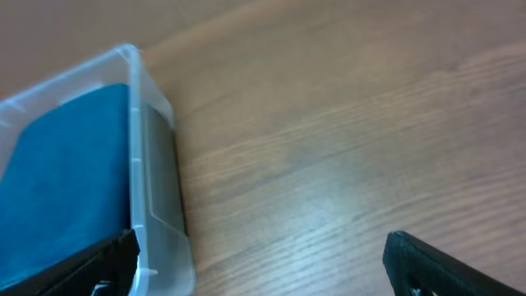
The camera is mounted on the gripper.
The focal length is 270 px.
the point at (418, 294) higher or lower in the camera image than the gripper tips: lower
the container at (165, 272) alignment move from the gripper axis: left 10.4 cm / down 17.3 cm
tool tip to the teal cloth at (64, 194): 32.2 cm
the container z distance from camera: 28.8 cm
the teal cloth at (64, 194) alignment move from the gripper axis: left 23.6 cm / down 11.1 cm
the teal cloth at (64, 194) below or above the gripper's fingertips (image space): above
